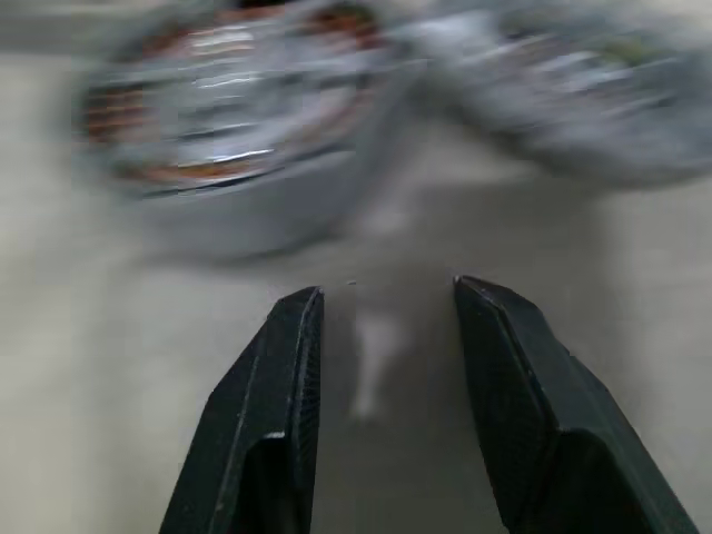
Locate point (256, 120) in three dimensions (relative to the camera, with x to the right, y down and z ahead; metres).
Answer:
(-0.024, -0.037, 0.109)

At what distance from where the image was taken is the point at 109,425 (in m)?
0.096

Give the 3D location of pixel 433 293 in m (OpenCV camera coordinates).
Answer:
(0.019, 0.006, 0.102)

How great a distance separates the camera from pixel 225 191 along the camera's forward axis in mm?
101

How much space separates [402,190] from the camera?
0.370 ft

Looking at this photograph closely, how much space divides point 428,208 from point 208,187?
5.4 cm

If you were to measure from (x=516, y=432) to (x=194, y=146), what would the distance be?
9.4cm

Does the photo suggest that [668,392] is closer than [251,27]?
Yes

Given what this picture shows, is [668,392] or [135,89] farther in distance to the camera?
[135,89]

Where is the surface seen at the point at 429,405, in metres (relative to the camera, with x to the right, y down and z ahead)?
(0.017, 0.030, 0.094)

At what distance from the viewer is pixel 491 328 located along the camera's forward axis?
0.076 meters

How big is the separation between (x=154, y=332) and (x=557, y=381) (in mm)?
86

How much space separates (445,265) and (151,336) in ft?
0.233

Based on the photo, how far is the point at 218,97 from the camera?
0.113 metres

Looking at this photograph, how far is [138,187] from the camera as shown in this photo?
10.6 cm

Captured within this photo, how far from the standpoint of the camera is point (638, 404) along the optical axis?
0.299ft

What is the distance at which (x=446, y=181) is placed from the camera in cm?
11.8

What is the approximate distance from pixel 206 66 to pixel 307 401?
0.100 m

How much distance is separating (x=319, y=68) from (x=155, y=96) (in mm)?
47

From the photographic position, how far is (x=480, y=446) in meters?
0.081
